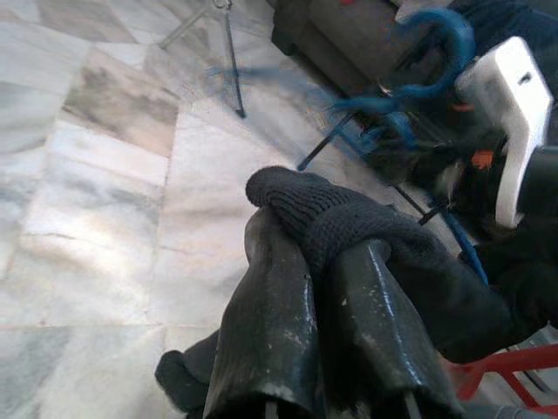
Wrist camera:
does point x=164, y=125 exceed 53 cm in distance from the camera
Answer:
Yes
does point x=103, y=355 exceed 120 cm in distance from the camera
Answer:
No
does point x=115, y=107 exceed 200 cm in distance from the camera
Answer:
No
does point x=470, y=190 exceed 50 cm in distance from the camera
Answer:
No
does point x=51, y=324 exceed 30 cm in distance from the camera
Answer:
Yes
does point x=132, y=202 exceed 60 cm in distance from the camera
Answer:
Yes
